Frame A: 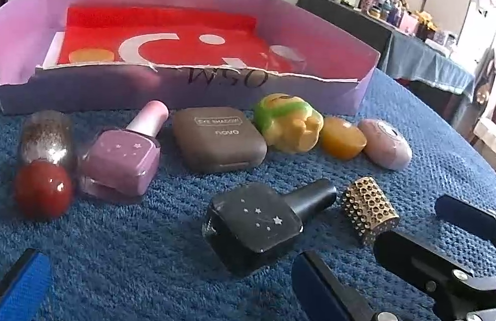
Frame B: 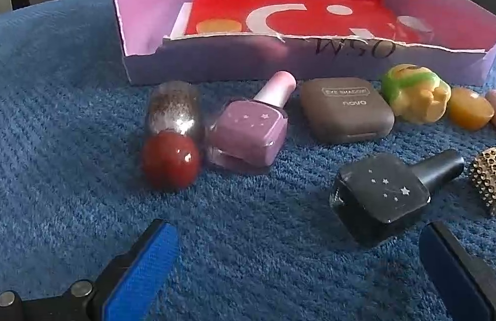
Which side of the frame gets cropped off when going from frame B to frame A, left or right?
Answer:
Left.
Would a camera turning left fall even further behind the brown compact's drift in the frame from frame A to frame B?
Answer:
Yes.
